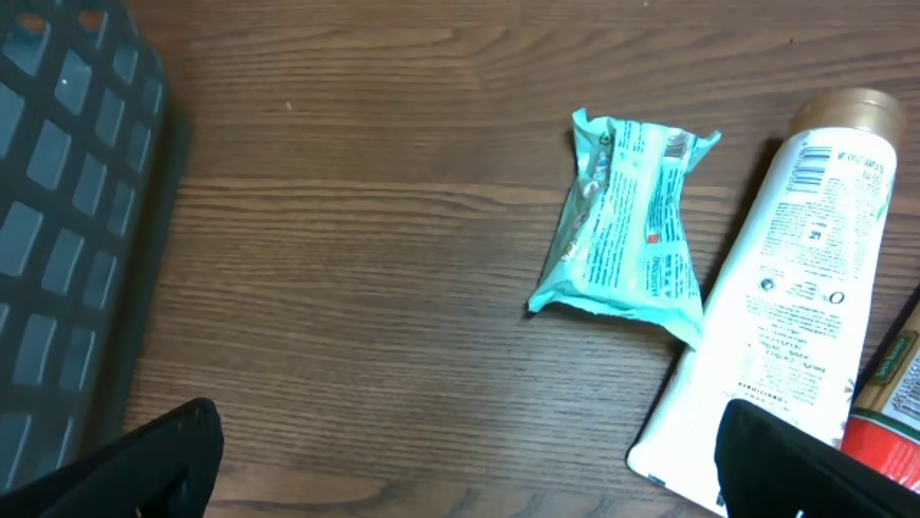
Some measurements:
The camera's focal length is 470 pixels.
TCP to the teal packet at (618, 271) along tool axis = 4.9 inches
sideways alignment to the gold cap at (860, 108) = Right by 7.5 inches
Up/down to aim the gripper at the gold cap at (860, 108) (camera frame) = Up
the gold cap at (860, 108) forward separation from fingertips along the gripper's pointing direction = 6.3 inches
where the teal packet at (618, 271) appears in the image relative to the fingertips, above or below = Above
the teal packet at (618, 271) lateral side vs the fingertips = Right
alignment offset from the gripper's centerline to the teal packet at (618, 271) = Right by 2.9 inches, then down by 1.1 inches
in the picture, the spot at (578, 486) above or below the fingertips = Below
